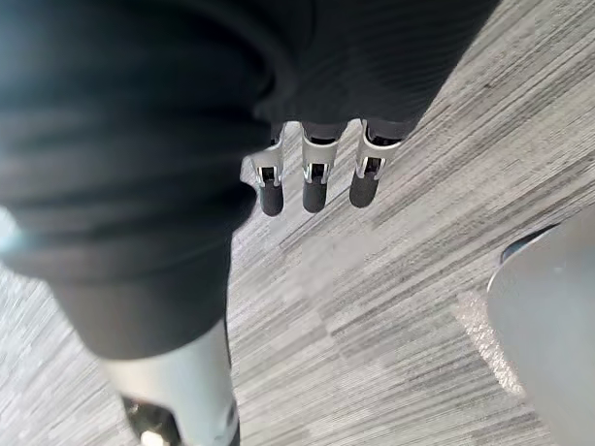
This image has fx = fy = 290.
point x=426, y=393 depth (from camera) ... 570 millimeters.
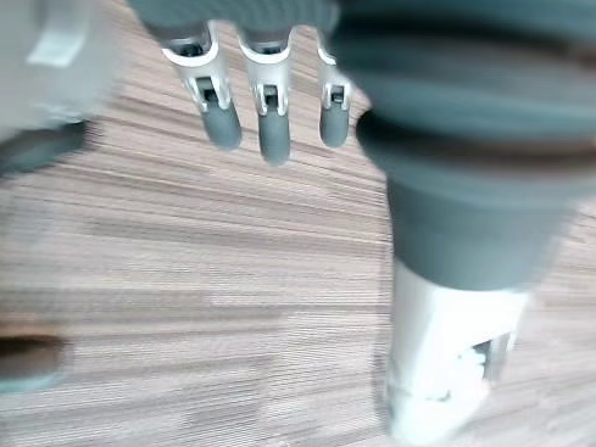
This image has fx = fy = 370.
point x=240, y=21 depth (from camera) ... 70 millimeters.
